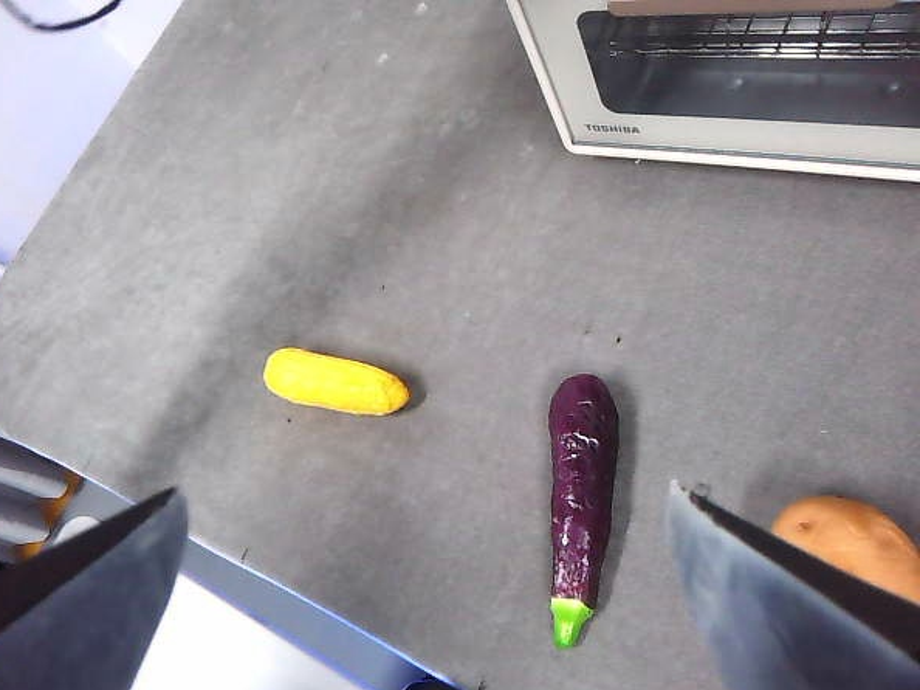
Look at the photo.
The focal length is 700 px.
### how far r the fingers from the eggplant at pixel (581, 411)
Distance from the claw tips to the eggplant at pixel (581, 411) is estimated at 32.3cm.

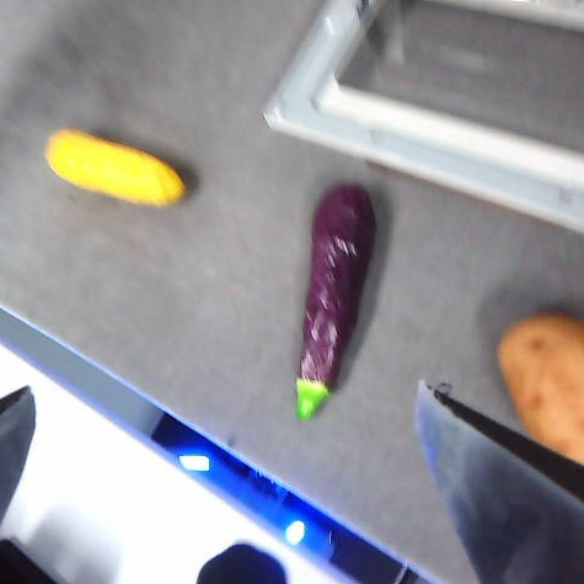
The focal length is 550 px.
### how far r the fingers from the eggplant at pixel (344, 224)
Distance from the claw tips to the eggplant at pixel (344, 224) is estimated at 26.4cm.

